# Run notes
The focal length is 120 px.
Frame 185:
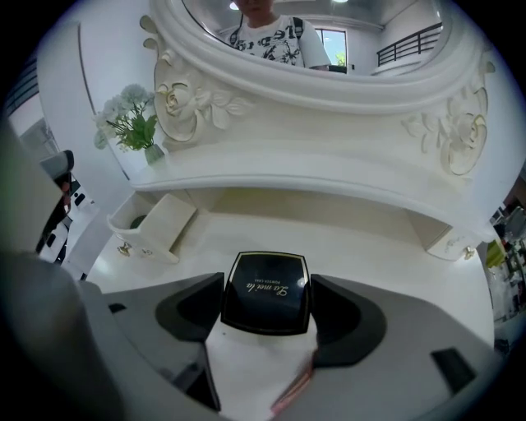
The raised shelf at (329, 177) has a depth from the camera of 3.8 inches.
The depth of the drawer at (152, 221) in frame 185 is 4.9 inches.
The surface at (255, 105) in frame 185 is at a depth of 5.8 inches.
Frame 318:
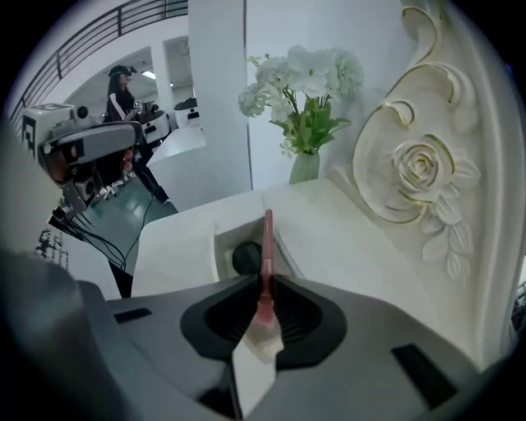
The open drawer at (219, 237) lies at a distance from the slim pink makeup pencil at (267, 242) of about 2.8 inches.
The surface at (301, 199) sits 6.8 inches from the camera.
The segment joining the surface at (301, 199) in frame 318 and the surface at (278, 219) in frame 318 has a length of 2.0 inches.
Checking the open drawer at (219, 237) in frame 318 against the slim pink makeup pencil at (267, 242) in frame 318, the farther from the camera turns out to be the open drawer.
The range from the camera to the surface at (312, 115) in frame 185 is 5.4 inches.
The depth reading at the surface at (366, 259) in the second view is 4.4 inches.
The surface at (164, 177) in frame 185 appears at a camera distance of 5.6 inches.
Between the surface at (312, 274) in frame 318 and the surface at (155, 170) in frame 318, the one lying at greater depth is the surface at (155, 170) in frame 318.
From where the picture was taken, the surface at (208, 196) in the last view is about 32.5 inches away.
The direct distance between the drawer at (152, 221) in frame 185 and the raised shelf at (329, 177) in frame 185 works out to 7.9 inches.
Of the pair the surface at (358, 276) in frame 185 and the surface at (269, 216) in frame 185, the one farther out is the surface at (269, 216) in frame 185.
